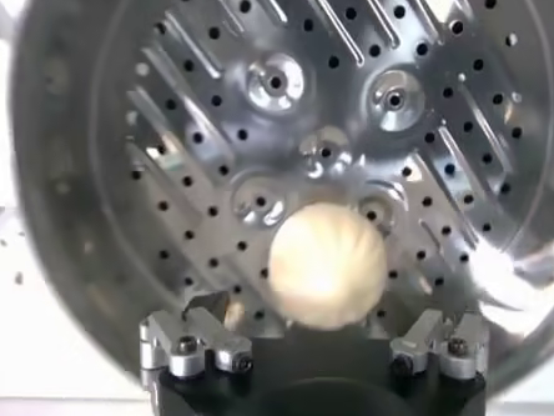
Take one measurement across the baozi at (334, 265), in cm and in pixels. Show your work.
Actual size ≈ 7.5 cm
Endpoints: (268, 262), (387, 269)
Apparent size = √((387 - 268)² + (269 - 262)²) = 119 px
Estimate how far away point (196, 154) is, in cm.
25.5
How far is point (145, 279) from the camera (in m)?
0.270
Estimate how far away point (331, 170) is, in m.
0.260
